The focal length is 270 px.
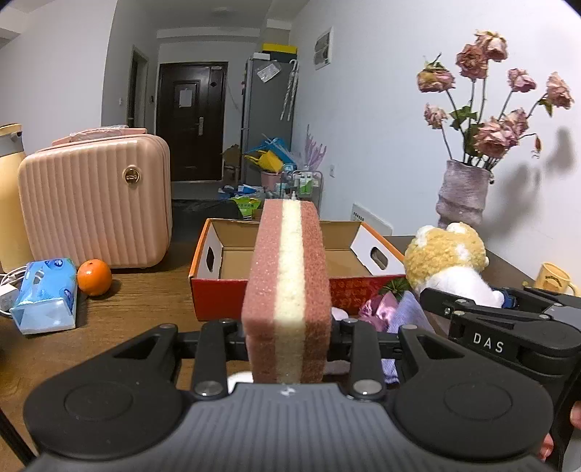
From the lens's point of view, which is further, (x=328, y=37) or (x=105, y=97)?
(x=105, y=97)

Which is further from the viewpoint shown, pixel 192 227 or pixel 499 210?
pixel 192 227

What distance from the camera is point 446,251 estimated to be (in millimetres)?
195

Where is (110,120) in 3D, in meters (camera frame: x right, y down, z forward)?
(-1.813, -1.234, 2.112)

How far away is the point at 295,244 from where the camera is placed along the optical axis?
119 millimetres

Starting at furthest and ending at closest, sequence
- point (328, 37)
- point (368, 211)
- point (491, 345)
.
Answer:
point (328, 37), point (368, 211), point (491, 345)

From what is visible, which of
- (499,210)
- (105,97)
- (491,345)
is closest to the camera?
(491,345)

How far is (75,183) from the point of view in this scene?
335 millimetres

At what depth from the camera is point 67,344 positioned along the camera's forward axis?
0.252 m

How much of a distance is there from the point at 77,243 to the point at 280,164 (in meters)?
2.254

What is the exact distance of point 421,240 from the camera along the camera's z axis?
21.3 centimetres

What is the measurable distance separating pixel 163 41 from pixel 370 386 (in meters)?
5.001

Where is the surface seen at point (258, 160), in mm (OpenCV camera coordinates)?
(-309, -823, 2630)

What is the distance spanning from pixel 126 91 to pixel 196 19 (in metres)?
1.636

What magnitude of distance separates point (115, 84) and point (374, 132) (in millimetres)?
2592

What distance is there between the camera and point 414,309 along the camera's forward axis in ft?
1.010

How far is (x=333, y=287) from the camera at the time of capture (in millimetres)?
353

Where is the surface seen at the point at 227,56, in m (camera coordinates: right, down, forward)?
(-1.028, -3.087, 3.651)

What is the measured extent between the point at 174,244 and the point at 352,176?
1316mm

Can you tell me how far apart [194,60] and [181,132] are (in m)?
1.278

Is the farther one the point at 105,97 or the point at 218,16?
the point at 218,16

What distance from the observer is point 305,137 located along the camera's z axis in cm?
245.5

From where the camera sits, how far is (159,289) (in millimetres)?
402
